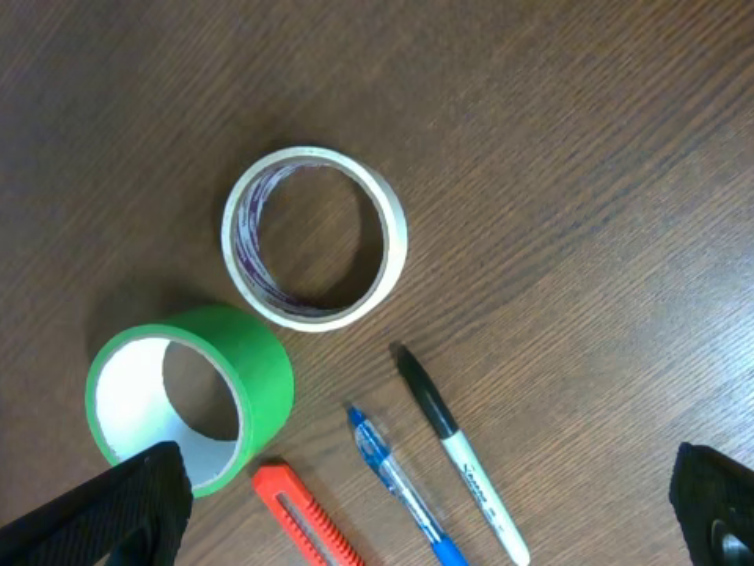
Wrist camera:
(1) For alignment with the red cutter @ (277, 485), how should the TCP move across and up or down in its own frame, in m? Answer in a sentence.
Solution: It's 0.091 m left and 0.154 m down.
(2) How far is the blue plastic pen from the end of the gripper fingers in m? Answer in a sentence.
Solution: It's 0.197 m.
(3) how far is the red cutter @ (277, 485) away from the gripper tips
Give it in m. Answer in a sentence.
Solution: I'd put it at 0.229 m.
